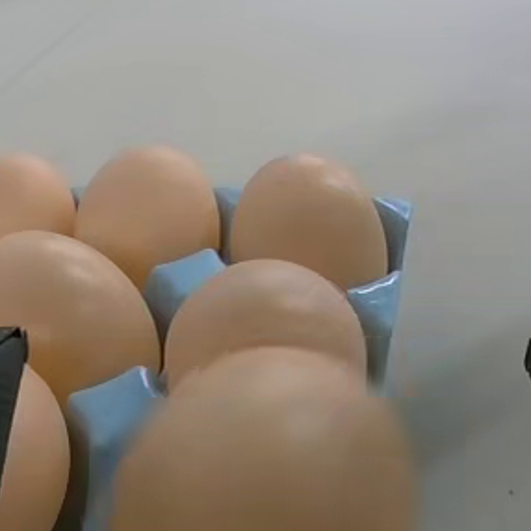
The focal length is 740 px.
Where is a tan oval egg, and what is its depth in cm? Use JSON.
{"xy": [305, 210], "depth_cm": 18.0}
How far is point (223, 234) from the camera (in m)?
0.199
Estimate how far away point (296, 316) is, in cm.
14.0
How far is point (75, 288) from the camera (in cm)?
15.9
